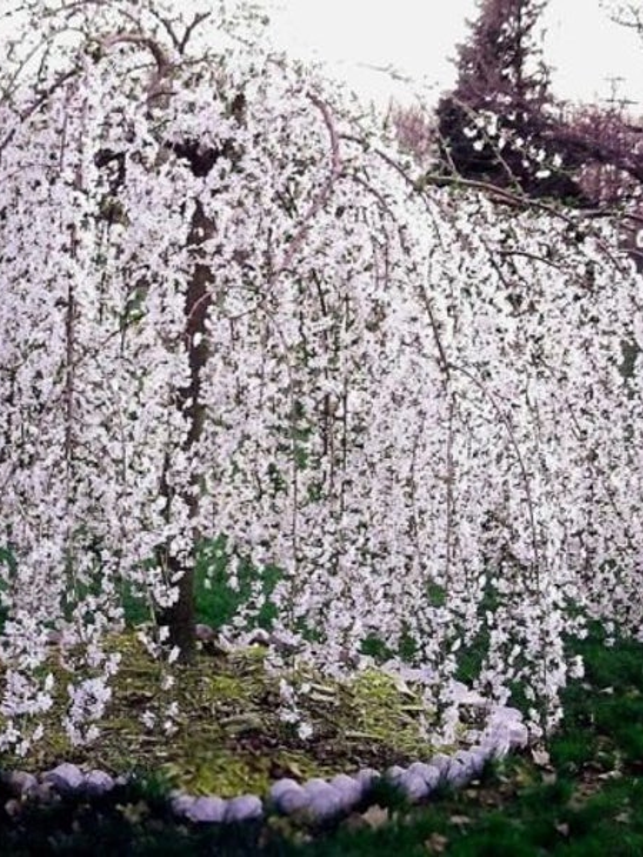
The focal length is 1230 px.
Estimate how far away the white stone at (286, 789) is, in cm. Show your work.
Edges: (268, 791), (302, 791)
Physical size ≈ 10.6 cm
Apparent size = 302 - 268 = 34 px
Depth = focal length · physical size / apparent size = 1230 · 10.6 / 34 = 383.5 cm
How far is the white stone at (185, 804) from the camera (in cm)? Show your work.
Edges: (171, 801), (195, 801)
Physical size ≈ 7.4 cm
Apparent size = 195 - 171 = 24 px
Depth = focal length · physical size / apparent size = 1230 · 7.4 / 24 = 379.2 cm
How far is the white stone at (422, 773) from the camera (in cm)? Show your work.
Edges: (410, 764), (437, 784)
Physical size ≈ 11.0 cm
Apparent size = √((437 - 410)² + (784 - 764)²) = 34 px
Depth = focal length · physical size / apparent size = 1230 · 11.0 / 34 = 397.9 cm
